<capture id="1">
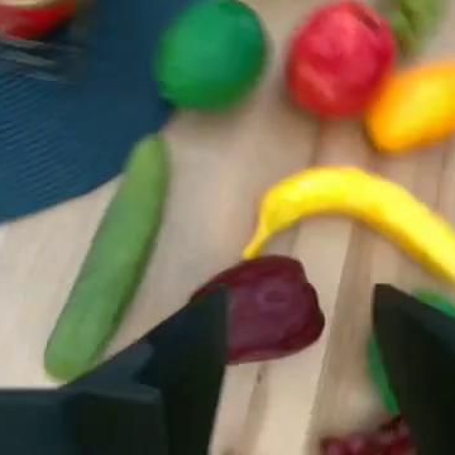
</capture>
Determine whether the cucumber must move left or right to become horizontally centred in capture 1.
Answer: right
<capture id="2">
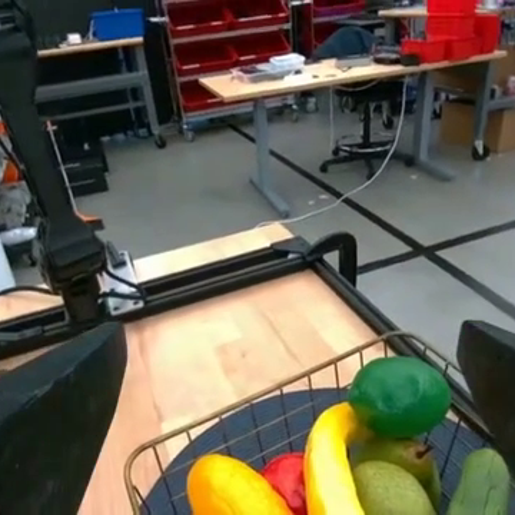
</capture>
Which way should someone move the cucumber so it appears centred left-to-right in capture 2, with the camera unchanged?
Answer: left
